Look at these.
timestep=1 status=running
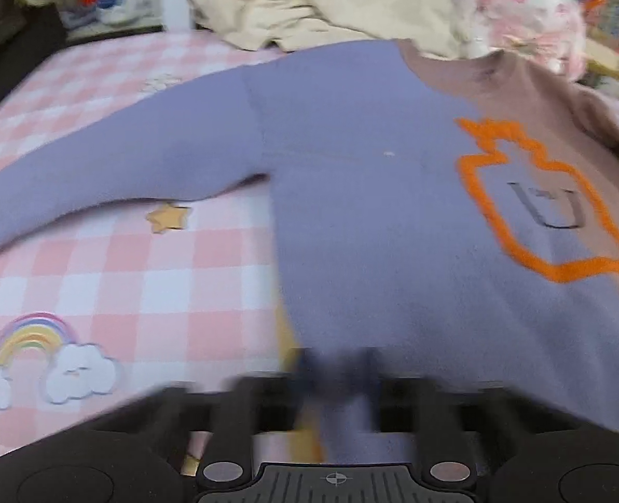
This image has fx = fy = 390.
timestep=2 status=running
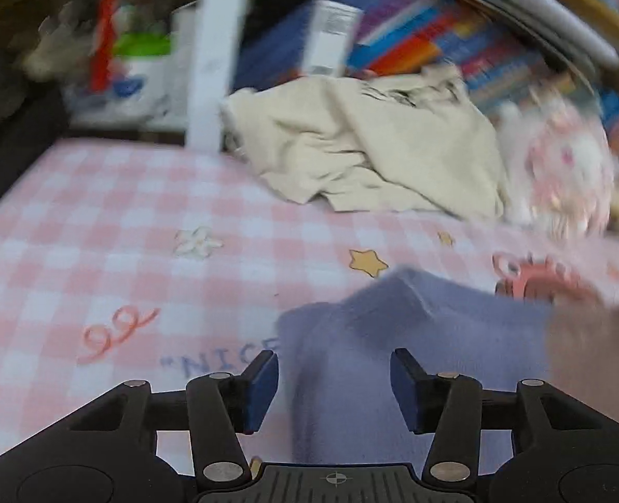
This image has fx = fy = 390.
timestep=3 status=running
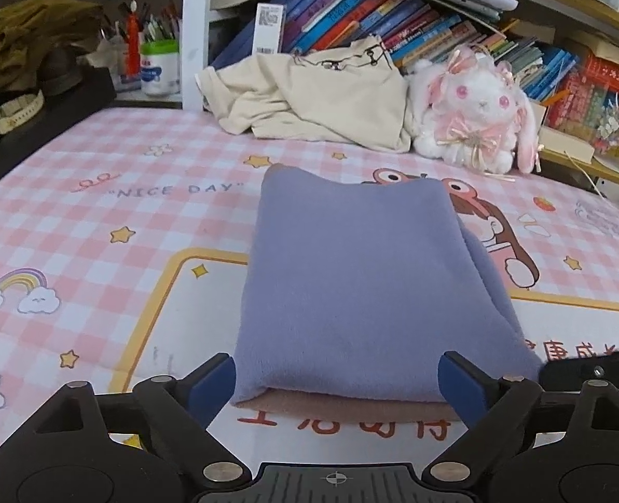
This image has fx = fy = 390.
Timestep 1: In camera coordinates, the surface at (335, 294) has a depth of 7.0 inches.
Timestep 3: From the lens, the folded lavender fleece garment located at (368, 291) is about 9.2 inches away.
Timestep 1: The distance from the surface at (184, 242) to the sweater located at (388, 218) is 4.5 inches.
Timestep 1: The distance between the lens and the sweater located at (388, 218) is 8.2 inches.
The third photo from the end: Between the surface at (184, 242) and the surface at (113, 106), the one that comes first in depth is the surface at (184, 242).
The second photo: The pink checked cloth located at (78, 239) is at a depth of 10.9 inches.
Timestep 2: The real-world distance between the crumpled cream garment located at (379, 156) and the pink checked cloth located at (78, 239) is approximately 11.9 inches.
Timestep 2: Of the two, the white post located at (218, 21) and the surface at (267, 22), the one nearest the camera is the white post located at (218, 21).
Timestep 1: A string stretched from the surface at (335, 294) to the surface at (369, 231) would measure 1.6 inches.
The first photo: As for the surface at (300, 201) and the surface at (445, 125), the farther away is the surface at (445, 125).
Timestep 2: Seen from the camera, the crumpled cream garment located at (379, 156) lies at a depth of 15.6 inches.
